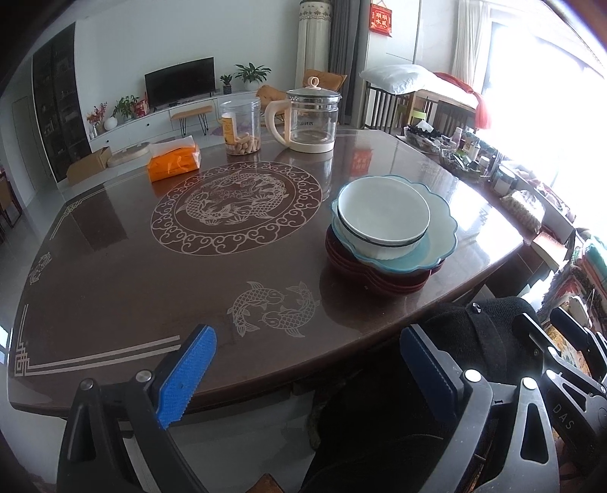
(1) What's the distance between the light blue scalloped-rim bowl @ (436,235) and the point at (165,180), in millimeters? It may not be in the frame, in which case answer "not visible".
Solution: That's roughly 614 millimetres.
